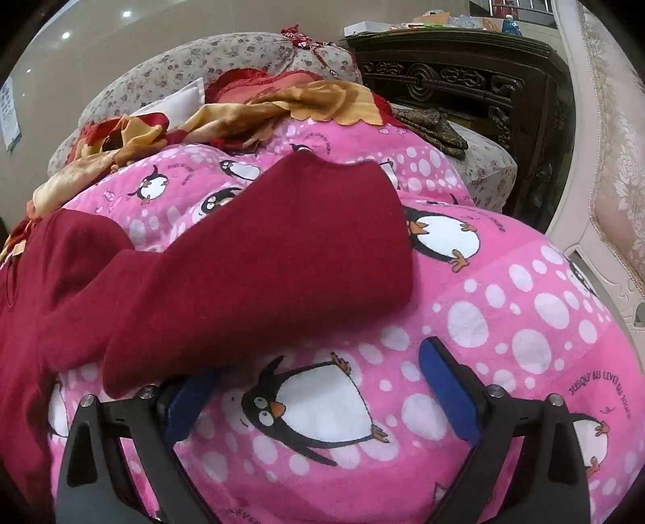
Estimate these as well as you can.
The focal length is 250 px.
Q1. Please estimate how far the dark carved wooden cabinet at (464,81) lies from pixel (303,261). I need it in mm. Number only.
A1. 833

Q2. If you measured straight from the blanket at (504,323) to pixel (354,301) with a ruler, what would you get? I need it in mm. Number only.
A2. 72

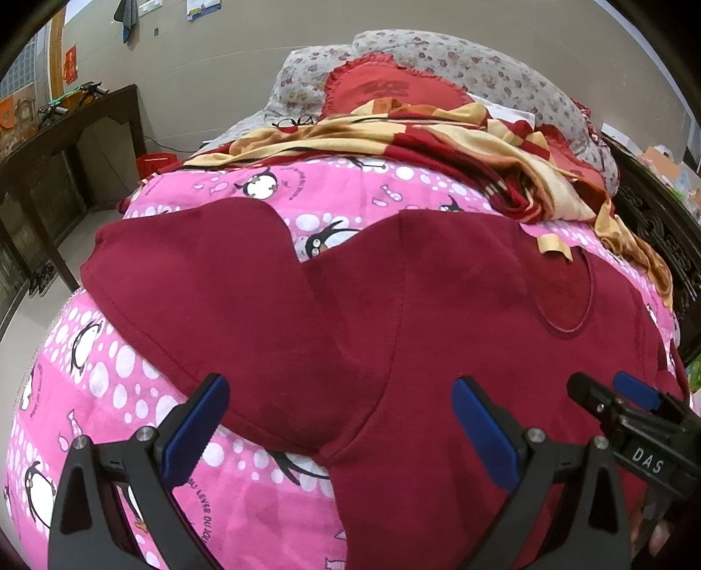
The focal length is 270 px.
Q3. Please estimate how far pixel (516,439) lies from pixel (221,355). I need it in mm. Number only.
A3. 149

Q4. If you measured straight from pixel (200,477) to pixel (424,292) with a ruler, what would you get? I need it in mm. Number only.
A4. 190

